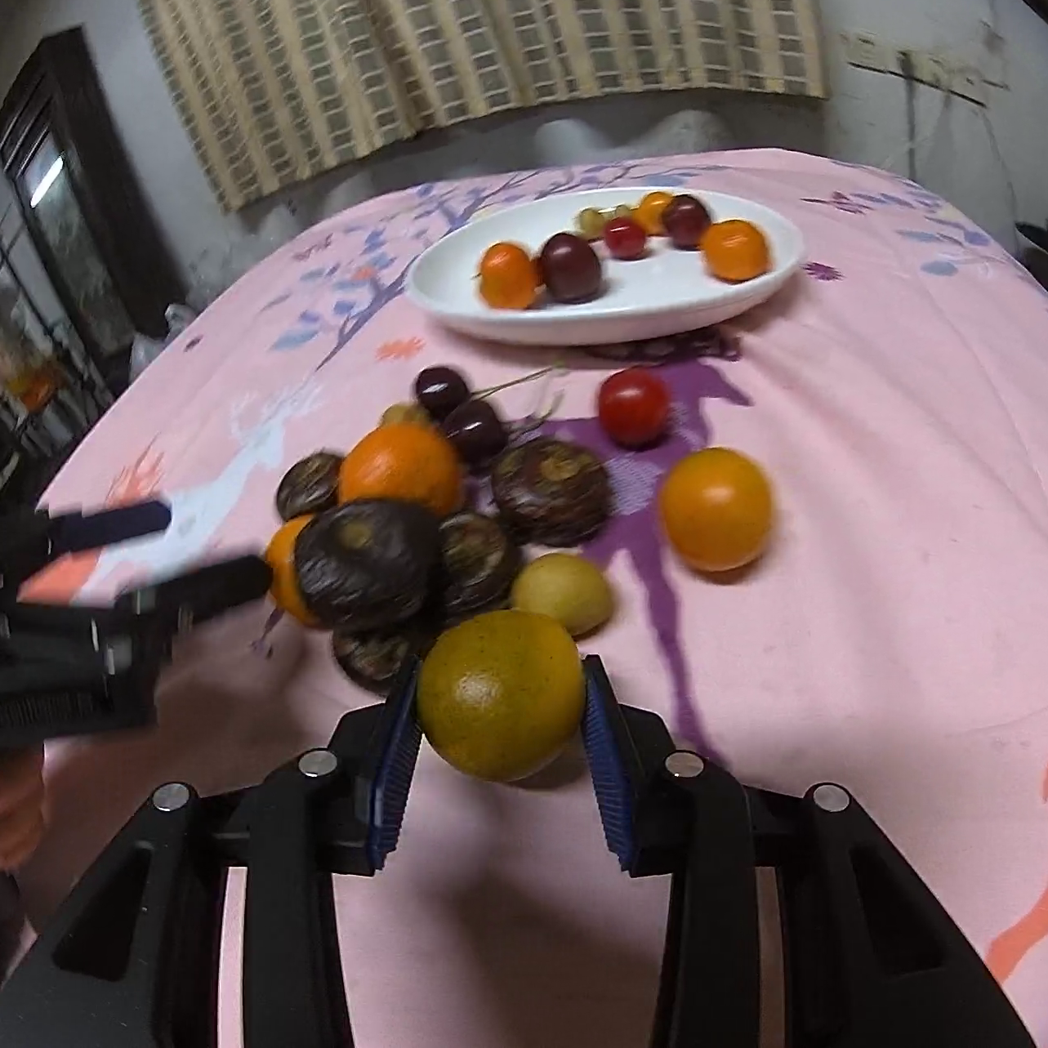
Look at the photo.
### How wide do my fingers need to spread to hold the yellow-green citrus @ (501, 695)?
~3.7 cm

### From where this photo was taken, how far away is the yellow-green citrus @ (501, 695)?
~10.0 cm

